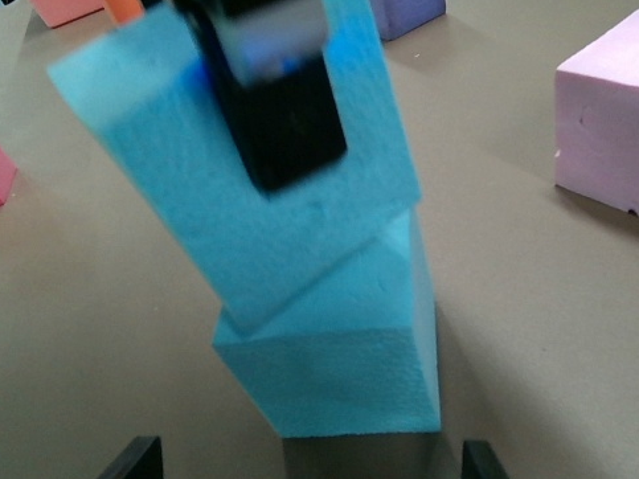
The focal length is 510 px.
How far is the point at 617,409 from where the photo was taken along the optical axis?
0.522 feet

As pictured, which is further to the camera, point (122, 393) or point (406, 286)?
point (122, 393)

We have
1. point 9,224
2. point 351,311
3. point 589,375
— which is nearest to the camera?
point 351,311

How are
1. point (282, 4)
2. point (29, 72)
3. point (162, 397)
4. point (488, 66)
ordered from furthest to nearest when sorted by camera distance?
point (29, 72) > point (488, 66) > point (162, 397) > point (282, 4)

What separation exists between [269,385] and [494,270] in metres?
0.11

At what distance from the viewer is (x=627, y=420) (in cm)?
15.6

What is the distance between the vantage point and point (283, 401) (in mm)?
166

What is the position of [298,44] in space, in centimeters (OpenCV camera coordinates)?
(-0.4, -3.5, 9.4)

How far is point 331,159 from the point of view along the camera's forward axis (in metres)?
0.12

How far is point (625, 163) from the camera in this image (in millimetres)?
206

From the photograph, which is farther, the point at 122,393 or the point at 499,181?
the point at 499,181

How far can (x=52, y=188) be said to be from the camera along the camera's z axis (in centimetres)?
39.9

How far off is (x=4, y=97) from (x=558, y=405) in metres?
0.65

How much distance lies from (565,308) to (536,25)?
10.62 inches

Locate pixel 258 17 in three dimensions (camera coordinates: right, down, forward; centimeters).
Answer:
(-1.0, -3.7, 8.8)

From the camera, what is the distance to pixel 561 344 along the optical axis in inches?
7.19

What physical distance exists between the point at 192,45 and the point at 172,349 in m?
0.17

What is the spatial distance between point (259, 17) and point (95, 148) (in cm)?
38.5

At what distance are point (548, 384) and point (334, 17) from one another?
14.0 centimetres

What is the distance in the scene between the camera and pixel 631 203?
0.21 meters

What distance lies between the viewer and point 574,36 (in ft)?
1.15

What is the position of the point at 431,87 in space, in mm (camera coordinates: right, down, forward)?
(77, -103, 351)
